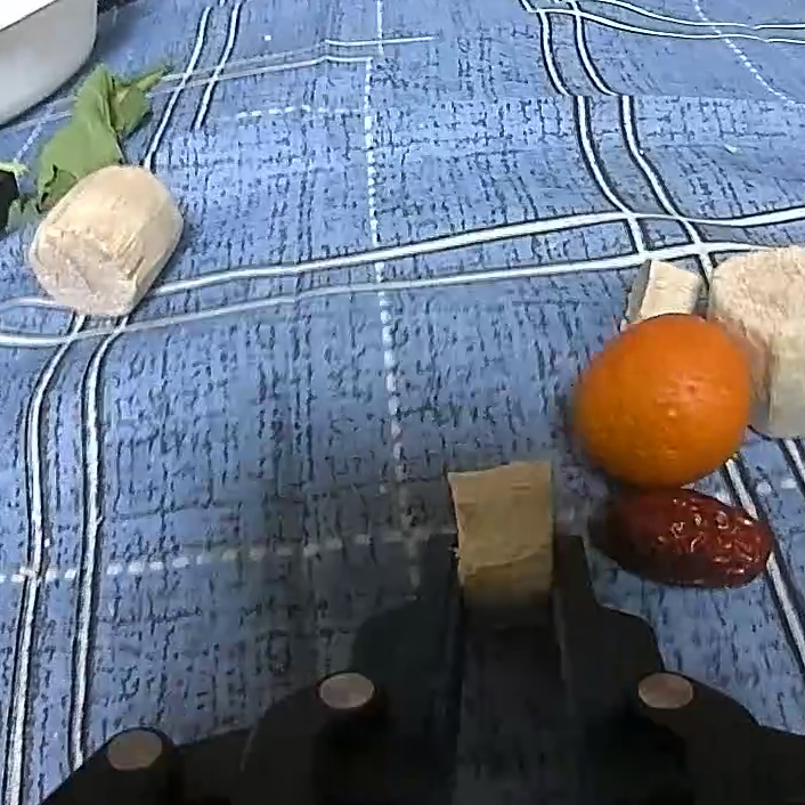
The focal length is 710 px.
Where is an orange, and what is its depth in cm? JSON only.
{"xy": [667, 392], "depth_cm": 11.2}
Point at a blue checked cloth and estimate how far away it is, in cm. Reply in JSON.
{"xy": [427, 151], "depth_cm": 19.8}
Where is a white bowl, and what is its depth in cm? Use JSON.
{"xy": [8, 38], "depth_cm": 19.7}
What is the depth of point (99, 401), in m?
0.14
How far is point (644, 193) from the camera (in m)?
0.19
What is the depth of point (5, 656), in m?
0.10
